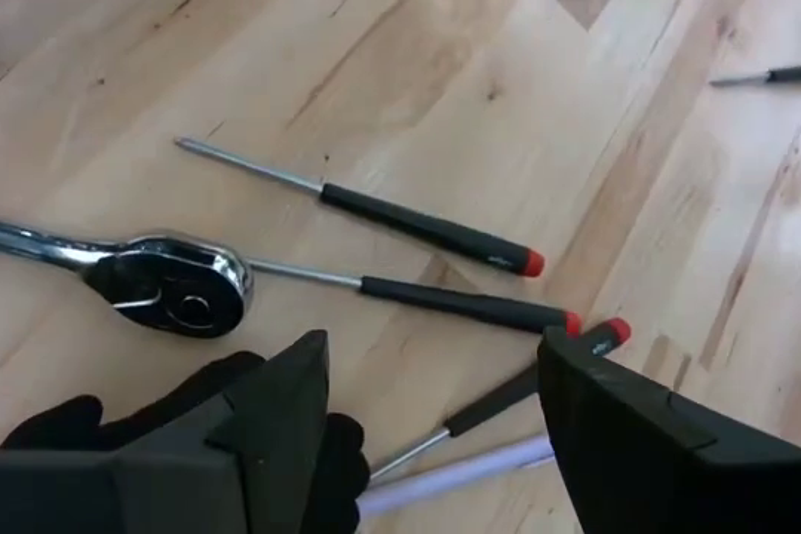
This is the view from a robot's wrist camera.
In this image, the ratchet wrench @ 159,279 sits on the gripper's left.
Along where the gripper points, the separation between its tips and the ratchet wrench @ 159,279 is 5 centimetres.
